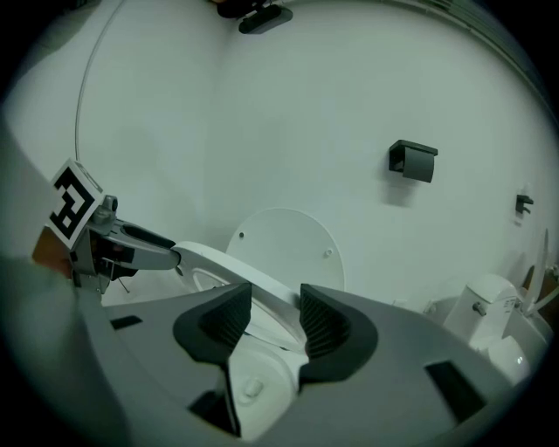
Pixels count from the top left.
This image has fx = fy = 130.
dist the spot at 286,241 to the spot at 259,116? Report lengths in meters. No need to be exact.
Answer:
That's roughly 0.66 m.
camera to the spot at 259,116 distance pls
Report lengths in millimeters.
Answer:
About 581 mm from the camera.
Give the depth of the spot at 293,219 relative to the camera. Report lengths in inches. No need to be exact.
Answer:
Approximately 13 in.
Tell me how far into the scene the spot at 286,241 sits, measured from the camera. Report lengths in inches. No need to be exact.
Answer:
13 in, roughly.
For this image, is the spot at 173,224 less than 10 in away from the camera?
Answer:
Nope.
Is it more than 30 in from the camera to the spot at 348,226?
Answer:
Nope.
